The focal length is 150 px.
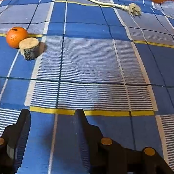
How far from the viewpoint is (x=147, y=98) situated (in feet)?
0.65

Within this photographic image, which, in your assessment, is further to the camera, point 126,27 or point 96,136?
point 126,27

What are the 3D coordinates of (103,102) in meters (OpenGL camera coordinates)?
(0.022, -0.019, -0.187)

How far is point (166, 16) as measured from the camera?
37.9 centimetres

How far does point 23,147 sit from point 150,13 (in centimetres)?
44.5

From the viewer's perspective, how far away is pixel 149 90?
0.21 metres

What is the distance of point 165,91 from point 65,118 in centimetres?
15.5

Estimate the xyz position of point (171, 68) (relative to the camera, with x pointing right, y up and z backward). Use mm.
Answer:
(160, 29, -243)

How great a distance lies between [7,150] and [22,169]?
0.08 m

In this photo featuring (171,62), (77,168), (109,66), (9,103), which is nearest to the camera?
(77,168)

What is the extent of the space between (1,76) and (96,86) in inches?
5.40

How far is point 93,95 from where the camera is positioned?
7.56 inches

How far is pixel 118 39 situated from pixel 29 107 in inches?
7.95

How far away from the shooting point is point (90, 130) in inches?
3.72

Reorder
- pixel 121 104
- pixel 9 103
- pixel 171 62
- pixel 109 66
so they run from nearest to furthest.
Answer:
1. pixel 9 103
2. pixel 121 104
3. pixel 109 66
4. pixel 171 62

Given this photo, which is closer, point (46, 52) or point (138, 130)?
point (138, 130)

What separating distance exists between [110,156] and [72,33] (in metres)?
0.24

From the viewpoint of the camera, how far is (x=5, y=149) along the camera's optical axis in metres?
0.07

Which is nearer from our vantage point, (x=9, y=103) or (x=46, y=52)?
(x=9, y=103)

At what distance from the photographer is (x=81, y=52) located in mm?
240

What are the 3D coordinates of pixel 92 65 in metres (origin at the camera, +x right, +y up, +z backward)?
(0.009, 0.032, -0.226)

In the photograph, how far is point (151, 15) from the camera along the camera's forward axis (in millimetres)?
369

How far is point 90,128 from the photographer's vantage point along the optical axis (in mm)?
97
